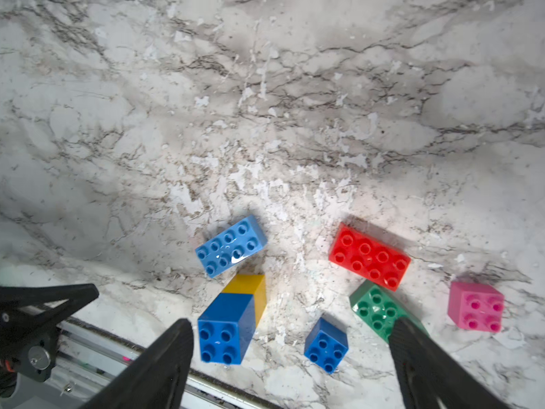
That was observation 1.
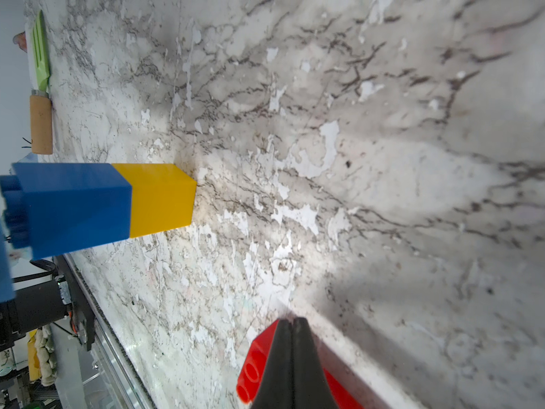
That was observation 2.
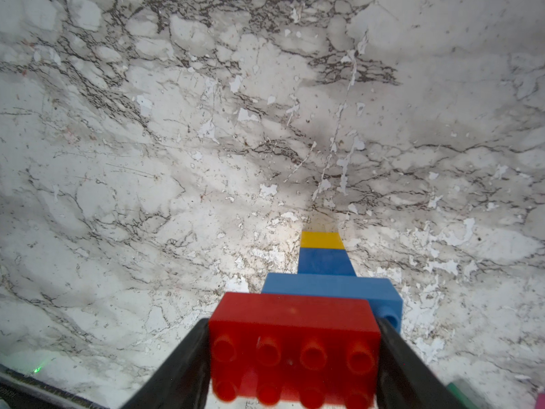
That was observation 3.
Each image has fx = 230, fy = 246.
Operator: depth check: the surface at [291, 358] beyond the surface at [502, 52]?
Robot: no
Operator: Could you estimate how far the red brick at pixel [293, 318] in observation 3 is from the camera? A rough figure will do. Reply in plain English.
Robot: About 3 inches from the camera.
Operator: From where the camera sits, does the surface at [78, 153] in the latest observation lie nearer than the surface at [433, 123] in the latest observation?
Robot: no
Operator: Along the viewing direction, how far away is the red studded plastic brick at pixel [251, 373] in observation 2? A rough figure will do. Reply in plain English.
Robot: 4 inches, roughly.
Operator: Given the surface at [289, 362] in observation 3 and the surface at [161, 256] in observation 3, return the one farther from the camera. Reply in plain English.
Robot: The surface at [161, 256] in observation 3 is deeper.
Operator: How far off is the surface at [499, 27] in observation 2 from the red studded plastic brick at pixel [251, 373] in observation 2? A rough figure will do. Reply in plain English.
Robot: Around 6 inches, point to point.
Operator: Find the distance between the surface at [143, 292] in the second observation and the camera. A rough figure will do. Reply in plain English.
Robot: Somewhere near 9 inches.
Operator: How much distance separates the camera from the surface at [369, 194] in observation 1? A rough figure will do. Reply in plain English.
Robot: I'd estimate 8 inches.
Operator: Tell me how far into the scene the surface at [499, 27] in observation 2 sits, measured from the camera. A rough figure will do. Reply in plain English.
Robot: I'd estimate 2 inches.
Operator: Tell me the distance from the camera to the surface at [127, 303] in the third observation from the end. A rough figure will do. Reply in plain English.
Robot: The surface at [127, 303] in the third observation from the end sits about 11 inches away.
